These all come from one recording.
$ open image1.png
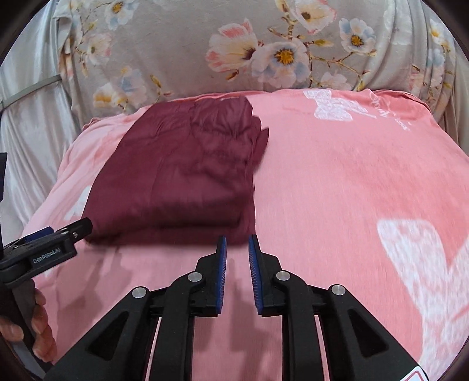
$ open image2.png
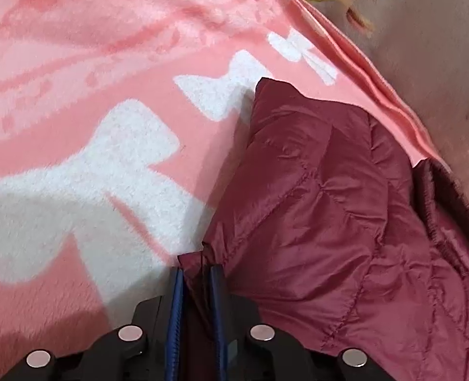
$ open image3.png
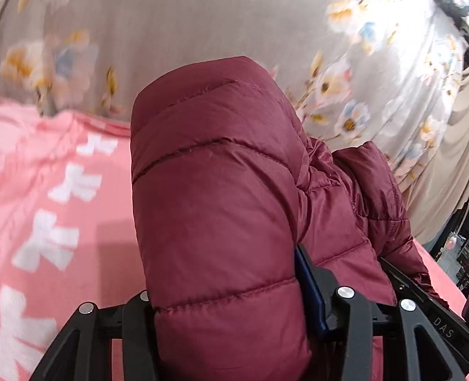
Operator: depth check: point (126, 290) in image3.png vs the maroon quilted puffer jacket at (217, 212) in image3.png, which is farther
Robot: The farther one is point (126, 290) in image3.png.
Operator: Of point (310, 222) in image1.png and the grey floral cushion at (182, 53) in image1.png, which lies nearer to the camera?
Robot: Point (310, 222) in image1.png, it seems.
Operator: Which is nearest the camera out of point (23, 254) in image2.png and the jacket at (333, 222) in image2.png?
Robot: Point (23, 254) in image2.png is nearer.
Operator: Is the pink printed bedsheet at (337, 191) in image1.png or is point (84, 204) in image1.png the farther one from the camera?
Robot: Point (84, 204) in image1.png is farther.
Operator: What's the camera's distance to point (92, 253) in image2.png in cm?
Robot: Estimated at 10.1 centimeters.
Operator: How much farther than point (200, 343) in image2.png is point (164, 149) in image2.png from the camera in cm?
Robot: 5.6 centimeters.
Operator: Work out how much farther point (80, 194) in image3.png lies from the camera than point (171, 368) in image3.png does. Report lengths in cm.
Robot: My estimate is 26.2 centimeters.
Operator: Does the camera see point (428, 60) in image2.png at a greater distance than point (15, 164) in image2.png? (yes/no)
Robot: yes
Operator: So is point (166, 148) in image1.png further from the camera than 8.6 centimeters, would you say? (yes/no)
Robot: yes
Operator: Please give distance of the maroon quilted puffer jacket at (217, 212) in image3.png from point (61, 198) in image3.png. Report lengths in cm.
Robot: approx 35.7 centimeters
